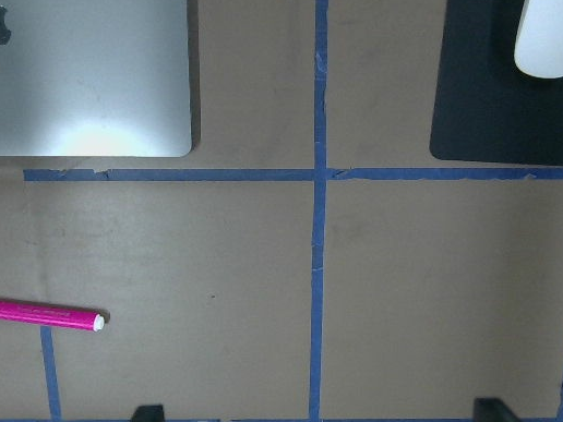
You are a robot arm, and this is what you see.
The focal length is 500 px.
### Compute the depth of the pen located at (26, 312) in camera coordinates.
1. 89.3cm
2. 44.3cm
2

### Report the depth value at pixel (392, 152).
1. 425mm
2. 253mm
1

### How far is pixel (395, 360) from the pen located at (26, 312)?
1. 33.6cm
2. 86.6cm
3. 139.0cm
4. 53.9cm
1

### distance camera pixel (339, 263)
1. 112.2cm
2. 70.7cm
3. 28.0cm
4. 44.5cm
4

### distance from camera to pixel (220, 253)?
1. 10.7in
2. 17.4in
2

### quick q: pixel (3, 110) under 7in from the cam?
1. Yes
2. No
2

